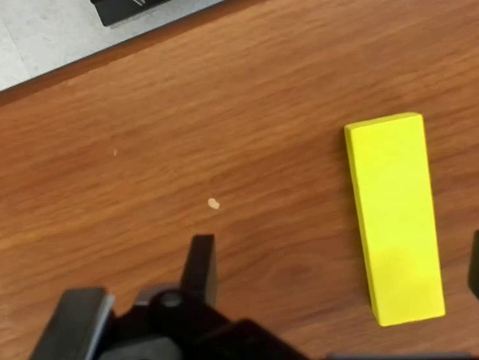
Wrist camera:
Question: Let's figure out how wide the long yellow block is.
Answer: roughly 3.2 cm

Question: What's your best estimate of how long the long yellow block is?
Answer: roughly 9.3 cm

Question: Please give distance of the long yellow block at (397,222) from the tabletop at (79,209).
Answer: roughly 14.3 cm

